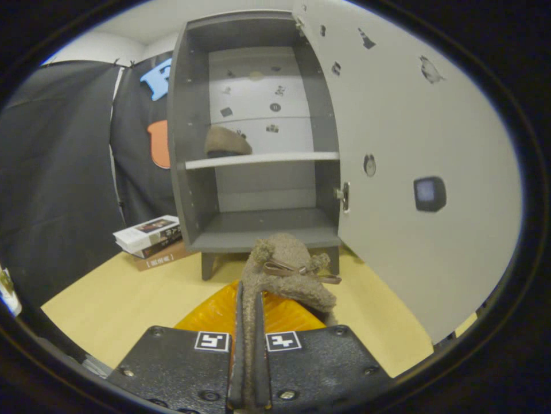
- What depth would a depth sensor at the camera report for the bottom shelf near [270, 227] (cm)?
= 49.5
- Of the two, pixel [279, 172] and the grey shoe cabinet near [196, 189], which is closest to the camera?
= grey shoe cabinet near [196, 189]
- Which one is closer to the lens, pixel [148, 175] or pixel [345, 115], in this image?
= pixel [345, 115]
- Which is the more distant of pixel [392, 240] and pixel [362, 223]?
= pixel [362, 223]
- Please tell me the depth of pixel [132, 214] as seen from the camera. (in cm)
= 85.4
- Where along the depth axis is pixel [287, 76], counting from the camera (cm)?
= 53.6
